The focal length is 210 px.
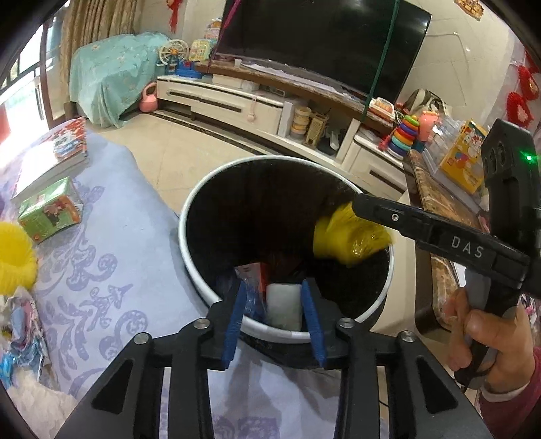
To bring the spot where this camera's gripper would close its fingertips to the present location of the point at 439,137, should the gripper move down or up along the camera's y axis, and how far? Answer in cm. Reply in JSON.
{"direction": "up", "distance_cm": 42.1}

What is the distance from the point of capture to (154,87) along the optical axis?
3.713ft

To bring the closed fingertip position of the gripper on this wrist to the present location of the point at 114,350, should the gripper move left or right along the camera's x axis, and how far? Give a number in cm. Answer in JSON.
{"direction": "left", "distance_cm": 9.9}

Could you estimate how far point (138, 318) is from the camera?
108mm

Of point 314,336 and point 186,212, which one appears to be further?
point 186,212

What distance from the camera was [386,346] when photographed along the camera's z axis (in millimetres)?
66

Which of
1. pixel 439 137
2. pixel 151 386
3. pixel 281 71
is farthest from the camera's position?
pixel 281 71

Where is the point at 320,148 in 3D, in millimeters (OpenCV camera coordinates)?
(263, -423, 1035)

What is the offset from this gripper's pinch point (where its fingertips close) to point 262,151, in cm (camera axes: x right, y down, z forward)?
(-3.9, -44.1, 92.4)

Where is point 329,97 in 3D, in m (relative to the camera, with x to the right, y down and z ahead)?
(0.274, -0.612, 0.812)

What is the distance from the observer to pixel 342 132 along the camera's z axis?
3.436 ft

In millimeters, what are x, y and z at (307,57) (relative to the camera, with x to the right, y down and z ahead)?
(203, -929, 849)

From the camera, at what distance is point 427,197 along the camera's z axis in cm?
47.7

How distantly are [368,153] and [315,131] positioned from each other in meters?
0.280

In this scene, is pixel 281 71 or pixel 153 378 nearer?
pixel 153 378

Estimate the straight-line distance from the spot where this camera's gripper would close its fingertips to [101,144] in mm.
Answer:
357

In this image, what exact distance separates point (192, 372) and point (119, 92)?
1.656m

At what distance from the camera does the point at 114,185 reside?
0.593 feet

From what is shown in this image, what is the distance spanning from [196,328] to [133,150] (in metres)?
1.270

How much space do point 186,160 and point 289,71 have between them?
2.458ft

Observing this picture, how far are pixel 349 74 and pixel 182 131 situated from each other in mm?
1039

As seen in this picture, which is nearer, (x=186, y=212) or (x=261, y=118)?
(x=186, y=212)

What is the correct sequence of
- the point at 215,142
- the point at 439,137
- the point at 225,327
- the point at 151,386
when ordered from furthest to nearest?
the point at 215,142 > the point at 439,137 > the point at 225,327 > the point at 151,386

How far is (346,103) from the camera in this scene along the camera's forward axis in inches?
32.41

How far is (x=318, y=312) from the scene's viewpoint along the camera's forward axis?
9.0cm

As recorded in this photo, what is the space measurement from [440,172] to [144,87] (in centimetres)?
180.5

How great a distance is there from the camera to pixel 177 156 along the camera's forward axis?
979 millimetres
